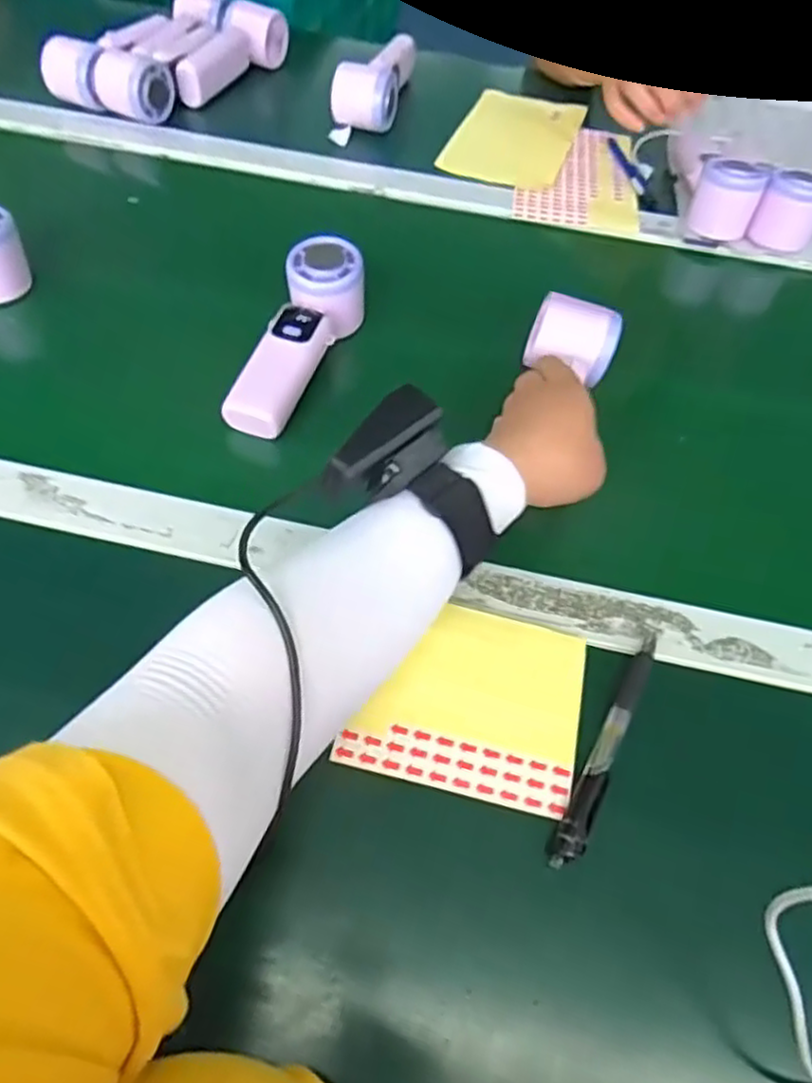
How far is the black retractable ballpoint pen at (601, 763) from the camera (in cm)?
36.5
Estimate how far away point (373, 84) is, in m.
0.735
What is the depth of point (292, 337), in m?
0.480
